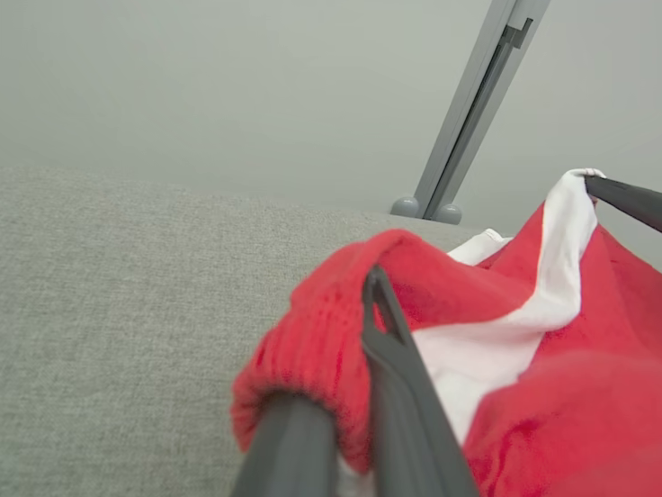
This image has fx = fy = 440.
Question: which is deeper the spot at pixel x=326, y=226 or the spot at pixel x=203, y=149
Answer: the spot at pixel x=203, y=149

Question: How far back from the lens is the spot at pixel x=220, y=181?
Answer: 60.3 cm

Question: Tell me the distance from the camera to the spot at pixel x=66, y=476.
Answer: 13.4 cm

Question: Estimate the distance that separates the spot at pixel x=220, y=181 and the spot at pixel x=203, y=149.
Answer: 4.8 cm

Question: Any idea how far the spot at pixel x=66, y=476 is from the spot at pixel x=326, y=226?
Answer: 19.4 cm

